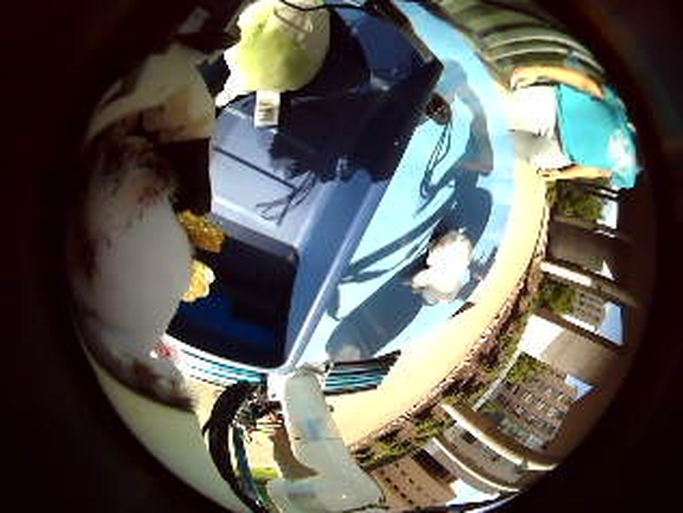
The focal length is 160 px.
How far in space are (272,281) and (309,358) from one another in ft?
0.571

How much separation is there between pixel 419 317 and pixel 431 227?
215 mm

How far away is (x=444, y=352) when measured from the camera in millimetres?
2342

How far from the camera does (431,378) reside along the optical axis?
2615 mm

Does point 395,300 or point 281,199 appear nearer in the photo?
point 281,199

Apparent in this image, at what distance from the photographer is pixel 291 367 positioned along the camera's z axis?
142mm

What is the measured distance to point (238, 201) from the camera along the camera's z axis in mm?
160

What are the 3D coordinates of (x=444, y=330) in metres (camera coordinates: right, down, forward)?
(1.500, 1.156, 2.046)

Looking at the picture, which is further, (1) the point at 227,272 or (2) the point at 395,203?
(2) the point at 395,203

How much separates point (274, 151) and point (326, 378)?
0.474 m

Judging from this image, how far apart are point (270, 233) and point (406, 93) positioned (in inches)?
8.91

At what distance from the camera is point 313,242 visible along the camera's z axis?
0.573ft

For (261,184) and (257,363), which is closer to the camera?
(257,363)

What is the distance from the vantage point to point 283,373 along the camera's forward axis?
0.462 ft

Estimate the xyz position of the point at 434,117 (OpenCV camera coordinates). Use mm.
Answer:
(161, -244, 195)

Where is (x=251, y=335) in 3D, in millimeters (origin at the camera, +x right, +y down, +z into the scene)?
(-98, 86, 156)

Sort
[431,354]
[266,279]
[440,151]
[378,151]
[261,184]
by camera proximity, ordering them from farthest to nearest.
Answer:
[431,354] > [440,151] > [266,279] > [261,184] > [378,151]

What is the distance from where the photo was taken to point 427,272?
258 mm

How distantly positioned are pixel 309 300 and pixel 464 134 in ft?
1.434

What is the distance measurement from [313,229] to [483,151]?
0.478m

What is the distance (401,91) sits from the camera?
0.124 metres

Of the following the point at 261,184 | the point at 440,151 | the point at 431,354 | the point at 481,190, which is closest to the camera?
the point at 261,184

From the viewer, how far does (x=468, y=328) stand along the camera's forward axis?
2.428 m
